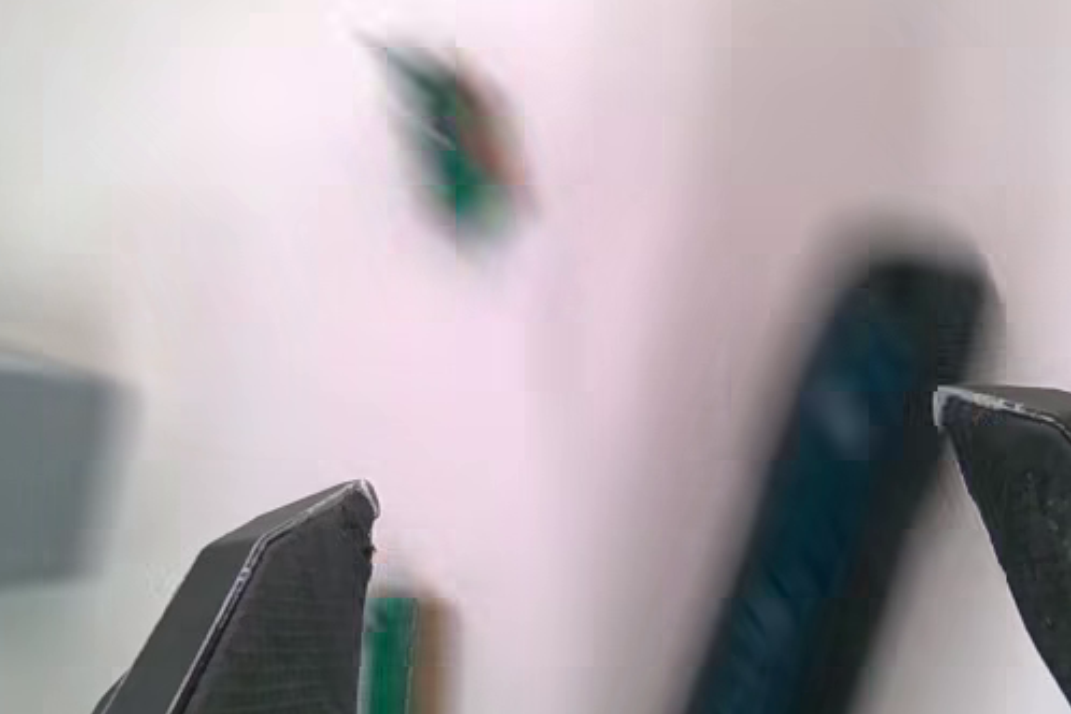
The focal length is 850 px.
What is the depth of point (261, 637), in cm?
7.4
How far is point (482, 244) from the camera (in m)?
0.205
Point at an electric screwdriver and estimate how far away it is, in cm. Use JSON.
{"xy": [820, 553], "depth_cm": 16.1}
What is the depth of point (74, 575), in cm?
24.9
